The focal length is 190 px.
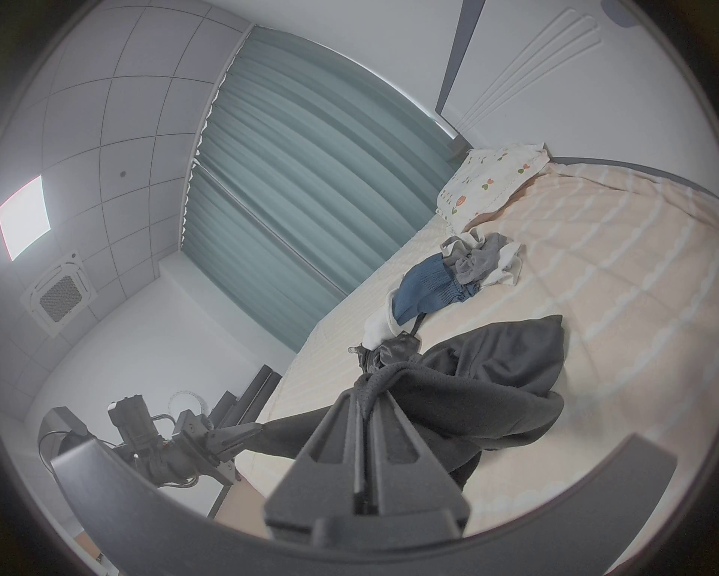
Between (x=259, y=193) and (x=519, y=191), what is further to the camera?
(x=259, y=193)

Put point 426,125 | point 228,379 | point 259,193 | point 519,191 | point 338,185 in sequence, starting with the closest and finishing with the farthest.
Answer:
point 519,191
point 426,125
point 338,185
point 259,193
point 228,379

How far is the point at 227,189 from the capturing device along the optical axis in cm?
178.1

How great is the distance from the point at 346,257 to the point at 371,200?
59.2 cm

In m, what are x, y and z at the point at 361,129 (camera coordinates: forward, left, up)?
(1.246, -0.025, 1.231)

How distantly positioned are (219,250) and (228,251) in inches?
7.77

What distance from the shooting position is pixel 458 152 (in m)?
1.008

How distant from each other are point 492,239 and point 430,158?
1.230 m

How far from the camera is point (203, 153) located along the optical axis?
1.596 metres

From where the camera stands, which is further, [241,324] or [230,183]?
[241,324]

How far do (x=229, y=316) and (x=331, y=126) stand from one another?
2853 millimetres

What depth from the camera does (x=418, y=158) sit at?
1271 millimetres

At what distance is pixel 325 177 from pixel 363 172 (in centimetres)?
33.5

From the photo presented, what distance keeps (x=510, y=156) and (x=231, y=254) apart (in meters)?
2.849

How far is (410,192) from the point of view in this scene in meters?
1.425

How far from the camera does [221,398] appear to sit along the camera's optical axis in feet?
6.553

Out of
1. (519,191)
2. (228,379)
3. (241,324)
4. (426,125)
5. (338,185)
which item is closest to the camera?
(519,191)

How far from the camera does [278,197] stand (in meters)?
1.713

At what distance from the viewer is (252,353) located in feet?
8.614

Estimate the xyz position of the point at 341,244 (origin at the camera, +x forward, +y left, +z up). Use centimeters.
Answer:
(182.4, 16.6, 41.9)

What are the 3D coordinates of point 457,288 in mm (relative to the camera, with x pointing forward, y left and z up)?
(413, -224, 0)

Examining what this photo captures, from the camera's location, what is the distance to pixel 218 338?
8.431 ft

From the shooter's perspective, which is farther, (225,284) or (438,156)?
(225,284)
